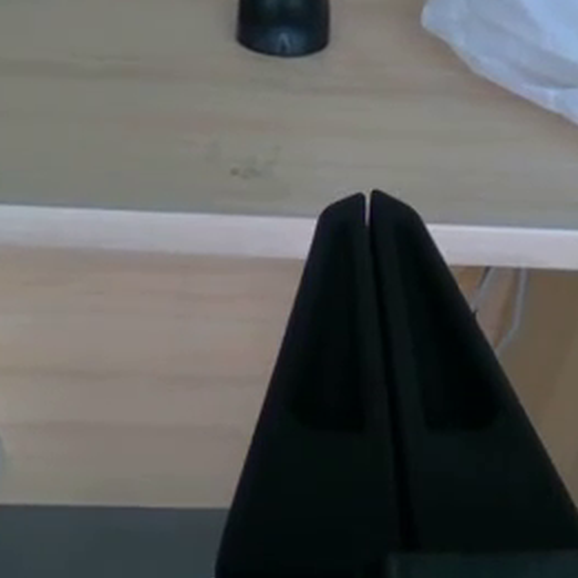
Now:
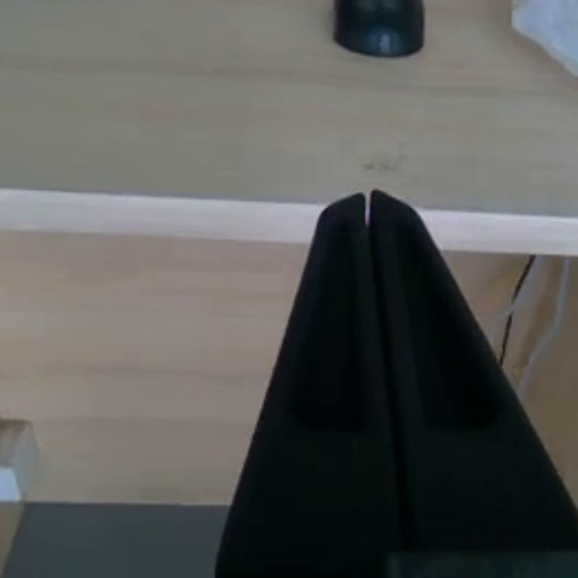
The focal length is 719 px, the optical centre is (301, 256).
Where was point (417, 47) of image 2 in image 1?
[320, 46]
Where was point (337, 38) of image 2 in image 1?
[239, 37]
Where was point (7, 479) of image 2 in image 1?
out of view
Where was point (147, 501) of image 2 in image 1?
[116, 503]
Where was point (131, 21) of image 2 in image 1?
[31, 22]
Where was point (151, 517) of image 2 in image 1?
[120, 519]
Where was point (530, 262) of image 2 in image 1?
[490, 262]
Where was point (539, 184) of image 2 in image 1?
[413, 190]
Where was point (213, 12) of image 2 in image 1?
[118, 12]
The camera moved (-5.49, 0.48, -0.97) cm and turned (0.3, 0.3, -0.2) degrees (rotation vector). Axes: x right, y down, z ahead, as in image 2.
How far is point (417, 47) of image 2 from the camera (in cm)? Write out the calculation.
Match in image 1: (320, 46)
Lens distortion: small
Without the rotation = (320, 46) rotated by (-0.3, -0.3, 0.2) degrees = (317, 50)
Disparity in x = 317 − 417 = -100 px
Pixels from centre = 317 − 301 = 16 px
Depth = (focal length × move right − pixels from centre × move ahead) ÷ disparity = (719 × (-5.49) − 16 × (-0.97)) ÷ (-100) = (-3947.31 − (-15.52)) ÷ (-100) = -3931.79 ÷ (-100) = 39.3 cm
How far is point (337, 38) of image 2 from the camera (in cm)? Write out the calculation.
Match in image 1: (239, 37)
Lens distortion: small
Without the rotation = (239, 37) rotated by (-0.3, -0.3, 0.2) degrees = (236, 41)
Disparity in x = 236 − 337 = -101 px
Pixels from centre = 236 − 301 = -65 px
Depth = (focal length × move right − pixels from centre × move ahead) ÷ disparity = (719 × (-5.49) − (-65) × (-0.97)) ÷ (-101) = (-3947.31 − 63.05) ÷ (-101) = -4010.36 ÷ (-101) = 39.7 cm
